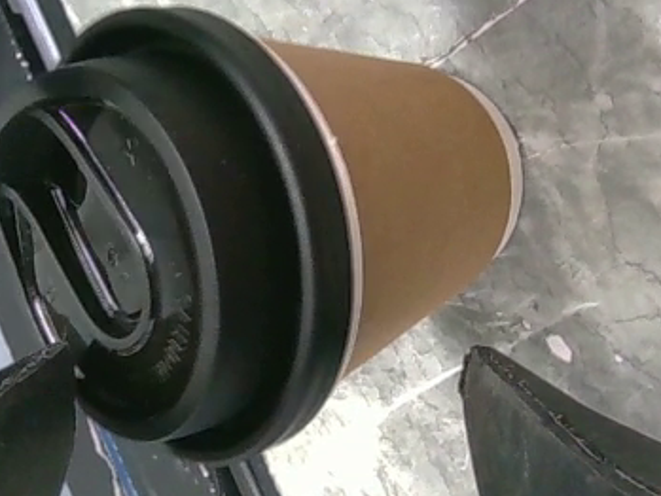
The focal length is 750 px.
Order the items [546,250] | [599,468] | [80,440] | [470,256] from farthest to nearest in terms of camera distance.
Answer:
1. [80,440]
2. [546,250]
3. [470,256]
4. [599,468]

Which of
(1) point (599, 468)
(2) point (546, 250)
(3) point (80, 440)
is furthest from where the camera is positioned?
(3) point (80, 440)

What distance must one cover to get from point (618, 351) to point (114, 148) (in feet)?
0.451

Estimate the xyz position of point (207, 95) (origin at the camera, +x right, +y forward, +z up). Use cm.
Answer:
(-2.0, 12.1, 2.5)

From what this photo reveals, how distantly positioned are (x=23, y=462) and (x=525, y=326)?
13.9 cm

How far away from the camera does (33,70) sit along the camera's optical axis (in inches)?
13.28

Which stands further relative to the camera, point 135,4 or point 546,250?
point 135,4

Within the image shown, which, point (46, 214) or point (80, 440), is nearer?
point (46, 214)

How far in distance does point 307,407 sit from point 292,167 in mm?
42

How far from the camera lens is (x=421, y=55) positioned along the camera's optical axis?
0.696ft

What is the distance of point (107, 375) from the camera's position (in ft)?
0.446

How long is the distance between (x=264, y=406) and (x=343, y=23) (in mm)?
138

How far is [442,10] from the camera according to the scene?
20.6cm

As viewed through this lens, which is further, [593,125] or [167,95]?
[593,125]

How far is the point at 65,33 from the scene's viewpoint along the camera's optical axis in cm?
31.8

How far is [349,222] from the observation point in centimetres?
12.4

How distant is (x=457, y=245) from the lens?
16.6 cm

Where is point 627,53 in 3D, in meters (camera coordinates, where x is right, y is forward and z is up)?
(0.070, 0.178, 0.045)

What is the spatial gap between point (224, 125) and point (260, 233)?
1.8 cm

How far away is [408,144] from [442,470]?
5.07 inches

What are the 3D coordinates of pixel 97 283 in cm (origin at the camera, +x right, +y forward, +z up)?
(-4.3, 13.4, -0.6)

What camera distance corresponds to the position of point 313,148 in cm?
12.1

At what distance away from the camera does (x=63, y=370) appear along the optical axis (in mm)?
134
